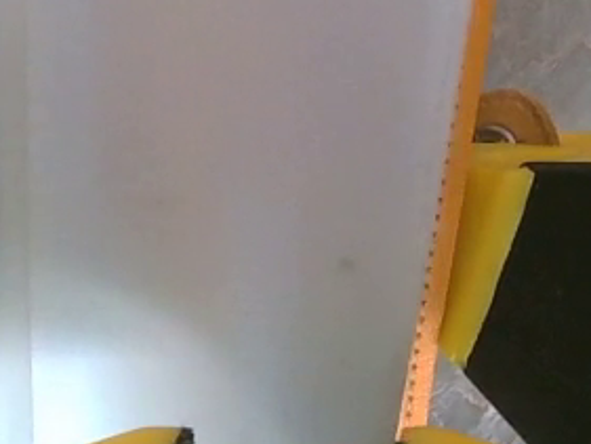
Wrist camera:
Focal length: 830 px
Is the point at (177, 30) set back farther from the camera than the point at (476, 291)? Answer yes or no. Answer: no
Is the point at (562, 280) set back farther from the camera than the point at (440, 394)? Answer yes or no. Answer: no
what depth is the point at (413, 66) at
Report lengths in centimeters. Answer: about 10.9 cm
